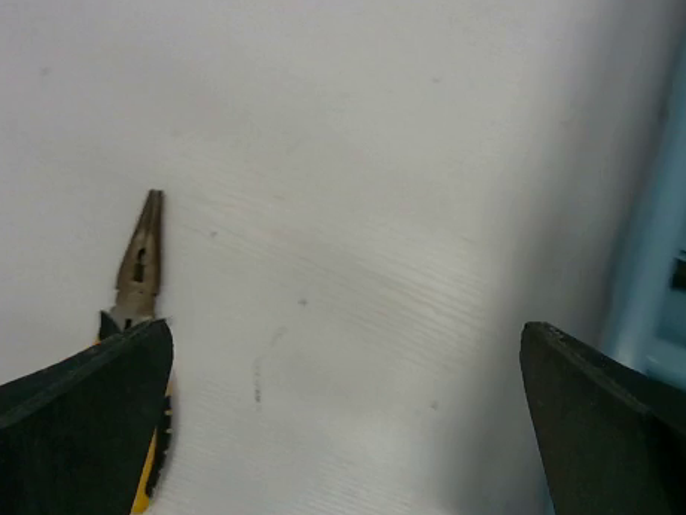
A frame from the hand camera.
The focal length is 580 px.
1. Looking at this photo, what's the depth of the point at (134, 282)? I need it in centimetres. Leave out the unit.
30.0
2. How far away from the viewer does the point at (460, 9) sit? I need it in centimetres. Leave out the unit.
34.5
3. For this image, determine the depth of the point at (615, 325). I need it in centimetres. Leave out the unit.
23.8
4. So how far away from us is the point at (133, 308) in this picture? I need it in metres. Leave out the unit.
0.299
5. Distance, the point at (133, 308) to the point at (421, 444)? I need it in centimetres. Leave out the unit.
16.8
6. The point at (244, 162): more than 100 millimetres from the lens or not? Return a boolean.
true
